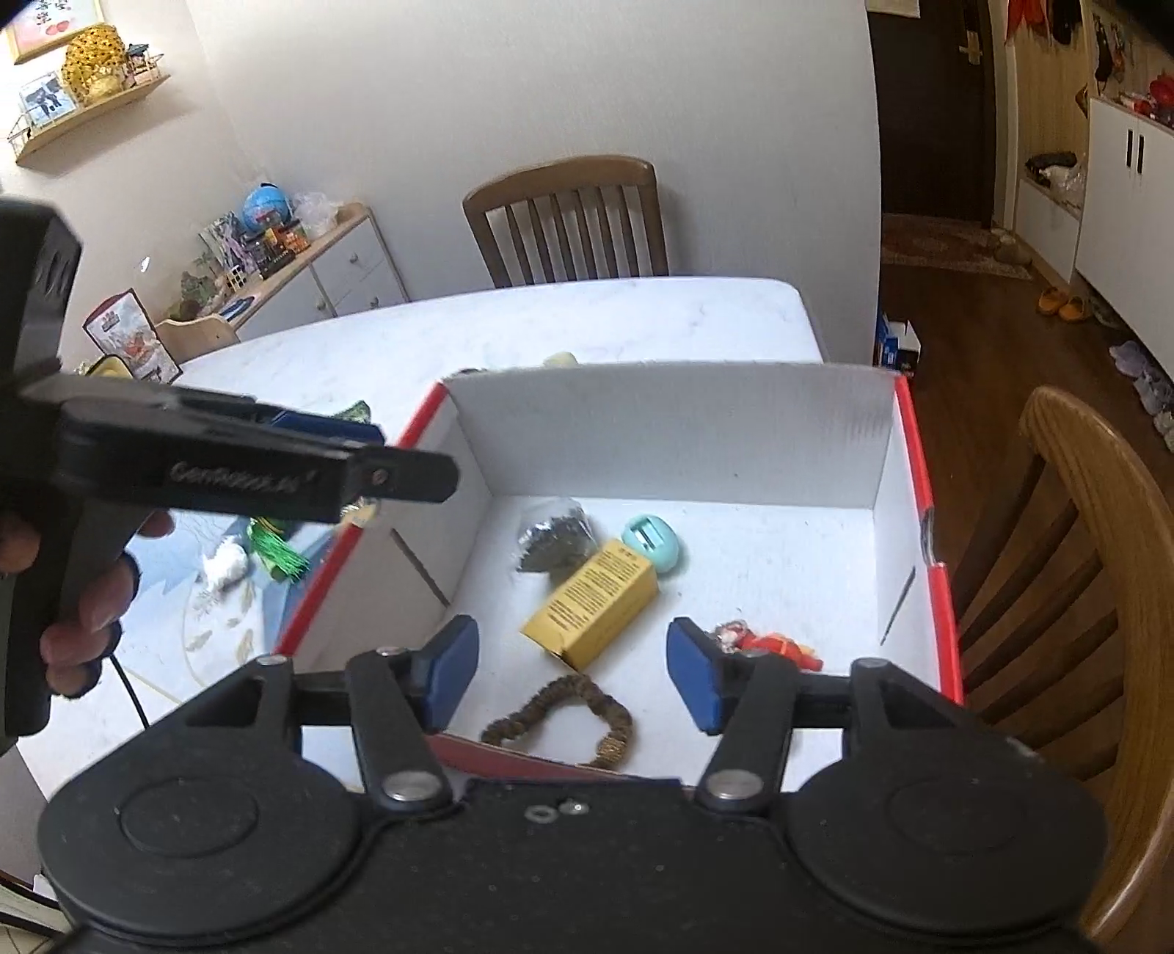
Longest visible extent of the yellow carton?
=> 7.3 cm
Before I do anything, I need to know how wide the yellow carton is.
=> 4.2 cm
need distance the white box at pixel [660, 434] to the yellow carton at pixel [594, 605]
=> 11.1 cm
